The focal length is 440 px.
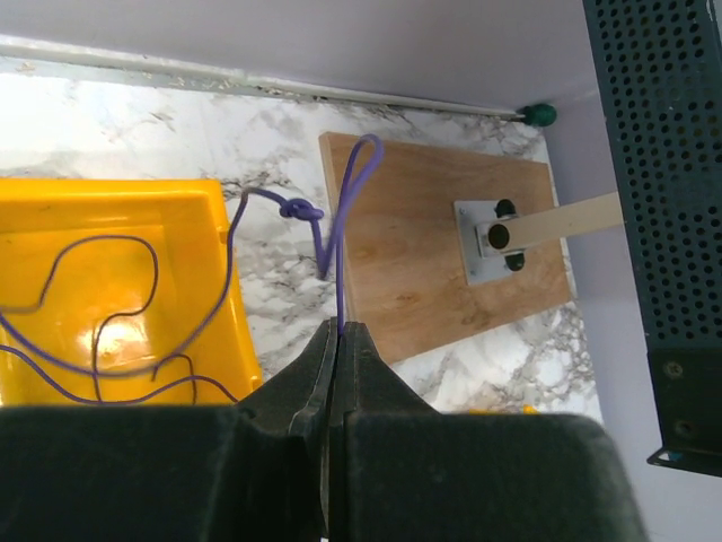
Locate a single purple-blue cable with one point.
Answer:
(340, 296)

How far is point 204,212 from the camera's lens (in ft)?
0.828

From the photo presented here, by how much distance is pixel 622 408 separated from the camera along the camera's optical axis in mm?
750

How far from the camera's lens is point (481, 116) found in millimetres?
607

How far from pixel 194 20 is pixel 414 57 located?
211 mm

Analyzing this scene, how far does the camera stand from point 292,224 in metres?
0.379

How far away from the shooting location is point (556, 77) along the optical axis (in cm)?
58.2

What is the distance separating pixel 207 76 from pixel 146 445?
1.227ft

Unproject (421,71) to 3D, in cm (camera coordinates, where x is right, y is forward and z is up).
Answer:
(6.0, 46.0, 21.4)

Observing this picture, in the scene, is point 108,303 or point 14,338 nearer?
point 14,338

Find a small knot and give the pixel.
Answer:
(299, 210)

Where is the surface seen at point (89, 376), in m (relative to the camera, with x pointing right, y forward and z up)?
(-0.166, 0.264, -0.060)

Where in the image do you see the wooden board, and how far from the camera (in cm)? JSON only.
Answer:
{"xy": [440, 260], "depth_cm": 48.6}

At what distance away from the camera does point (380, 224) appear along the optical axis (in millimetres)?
431

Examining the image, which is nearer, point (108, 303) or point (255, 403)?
point (255, 403)

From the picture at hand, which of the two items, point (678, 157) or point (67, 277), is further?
point (67, 277)

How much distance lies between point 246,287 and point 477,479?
0.330 meters

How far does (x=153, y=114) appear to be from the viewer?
31.3 cm

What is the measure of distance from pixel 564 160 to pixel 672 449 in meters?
0.661

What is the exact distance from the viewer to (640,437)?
2.417 ft
